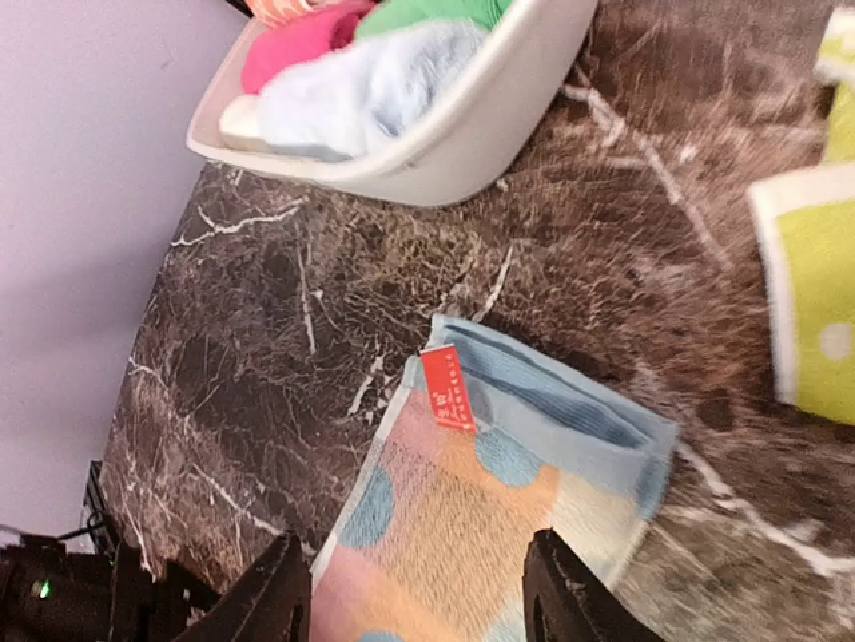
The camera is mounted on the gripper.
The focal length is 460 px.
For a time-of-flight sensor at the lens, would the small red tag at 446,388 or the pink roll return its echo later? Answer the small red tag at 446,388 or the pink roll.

The pink roll

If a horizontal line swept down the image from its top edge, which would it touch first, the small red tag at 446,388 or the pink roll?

The pink roll

